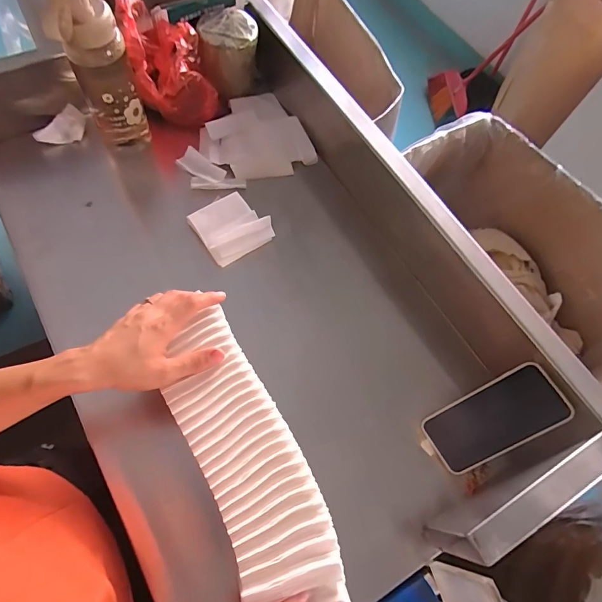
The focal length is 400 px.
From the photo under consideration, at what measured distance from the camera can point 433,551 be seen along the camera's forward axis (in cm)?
45.0

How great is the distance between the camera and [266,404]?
0.411 m

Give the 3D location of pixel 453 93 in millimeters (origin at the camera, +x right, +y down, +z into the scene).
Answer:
(726, -995, 2041)

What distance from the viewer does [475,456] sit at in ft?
1.588

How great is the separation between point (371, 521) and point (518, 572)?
52.1 cm

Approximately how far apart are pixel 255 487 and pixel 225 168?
0.493 m

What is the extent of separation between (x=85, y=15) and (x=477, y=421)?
2.284ft

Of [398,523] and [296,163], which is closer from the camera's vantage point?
[398,523]

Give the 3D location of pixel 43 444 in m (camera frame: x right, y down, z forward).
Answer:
(-0.329, 0.183, 0.473)

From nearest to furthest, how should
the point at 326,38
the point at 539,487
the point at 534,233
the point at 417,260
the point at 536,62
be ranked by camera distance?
1. the point at 539,487
2. the point at 417,260
3. the point at 534,233
4. the point at 326,38
5. the point at 536,62

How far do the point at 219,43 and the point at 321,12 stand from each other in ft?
2.682

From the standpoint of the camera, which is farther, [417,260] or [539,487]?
[417,260]

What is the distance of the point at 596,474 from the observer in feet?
1.370

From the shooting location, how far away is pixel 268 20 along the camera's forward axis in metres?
0.668

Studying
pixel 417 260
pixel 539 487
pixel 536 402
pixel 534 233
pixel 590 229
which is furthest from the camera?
pixel 534 233

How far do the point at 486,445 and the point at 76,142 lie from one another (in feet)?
2.503

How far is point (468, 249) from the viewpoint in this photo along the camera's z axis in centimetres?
51.0

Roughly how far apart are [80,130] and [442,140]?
0.697 meters

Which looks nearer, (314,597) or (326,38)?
(314,597)

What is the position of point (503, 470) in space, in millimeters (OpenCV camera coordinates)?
(244, 208, 487)

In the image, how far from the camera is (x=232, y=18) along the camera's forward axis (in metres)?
0.653

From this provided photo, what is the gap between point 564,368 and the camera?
46.9 cm

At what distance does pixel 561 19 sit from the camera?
1483 mm
